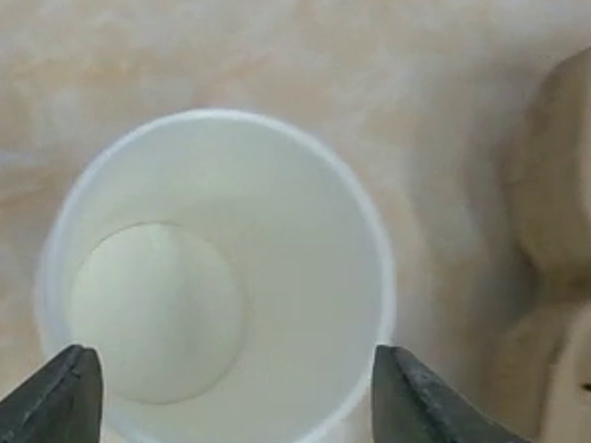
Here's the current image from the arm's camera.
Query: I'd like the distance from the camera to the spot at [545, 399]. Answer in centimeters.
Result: 29.9 cm
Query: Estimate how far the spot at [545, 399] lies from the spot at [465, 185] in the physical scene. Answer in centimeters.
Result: 12.4 cm
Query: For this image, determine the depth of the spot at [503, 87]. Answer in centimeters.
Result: 41.4 cm
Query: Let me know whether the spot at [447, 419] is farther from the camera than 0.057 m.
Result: Yes
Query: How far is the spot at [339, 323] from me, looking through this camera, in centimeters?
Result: 24.0 cm
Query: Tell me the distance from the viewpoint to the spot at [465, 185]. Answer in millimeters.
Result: 396 mm
